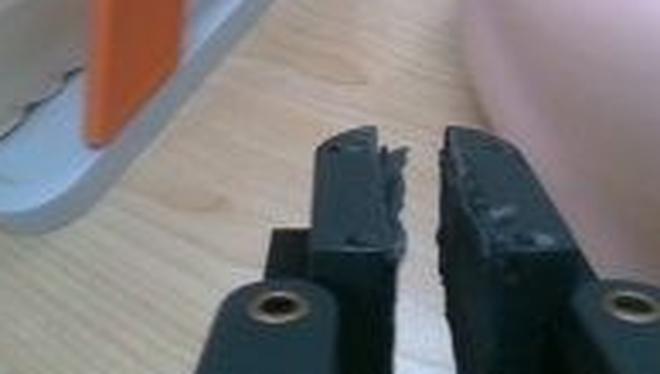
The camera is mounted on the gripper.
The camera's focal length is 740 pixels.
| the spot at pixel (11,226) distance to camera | 217mm. |
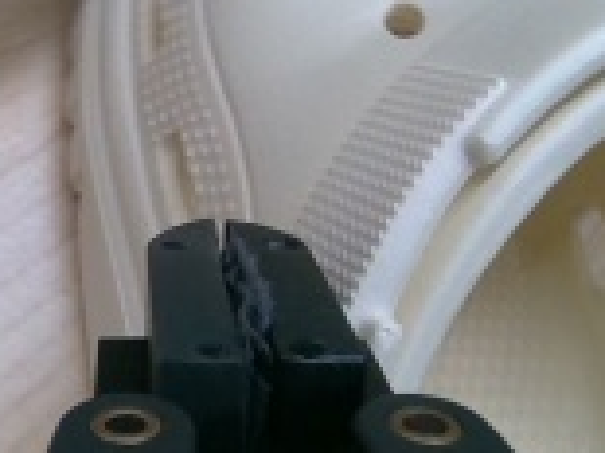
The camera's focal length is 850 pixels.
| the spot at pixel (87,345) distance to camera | 160mm. |
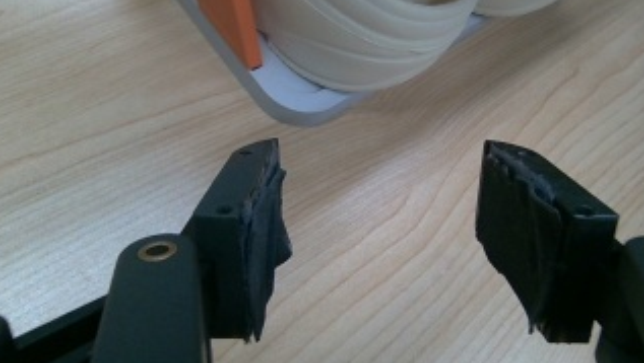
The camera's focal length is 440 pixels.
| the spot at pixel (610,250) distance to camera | 71mm. |
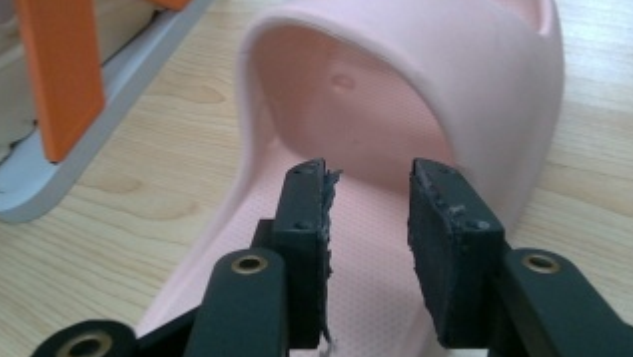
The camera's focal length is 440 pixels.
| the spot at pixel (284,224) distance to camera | 78mm. |
